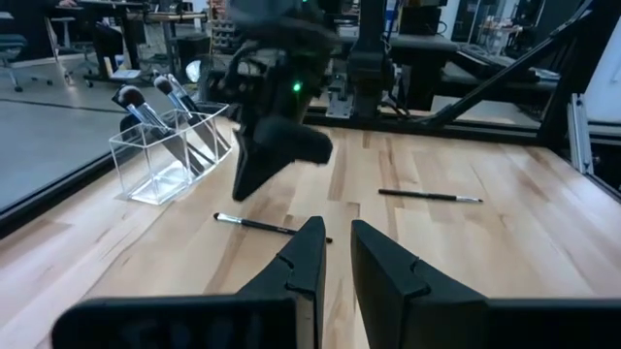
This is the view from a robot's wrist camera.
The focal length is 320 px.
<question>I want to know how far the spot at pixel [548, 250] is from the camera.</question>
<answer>Approximately 13.5 in.</answer>
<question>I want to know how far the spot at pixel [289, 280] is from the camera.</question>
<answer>Approximately 2.5 in.</answer>
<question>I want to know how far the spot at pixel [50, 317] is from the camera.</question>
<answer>Approximately 9.6 in.</answer>
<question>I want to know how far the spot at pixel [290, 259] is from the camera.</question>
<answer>Approximately 2.9 in.</answer>
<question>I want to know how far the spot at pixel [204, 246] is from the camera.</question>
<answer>Approximately 12.7 in.</answer>
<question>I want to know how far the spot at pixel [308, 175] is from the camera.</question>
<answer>Approximately 18.3 in.</answer>
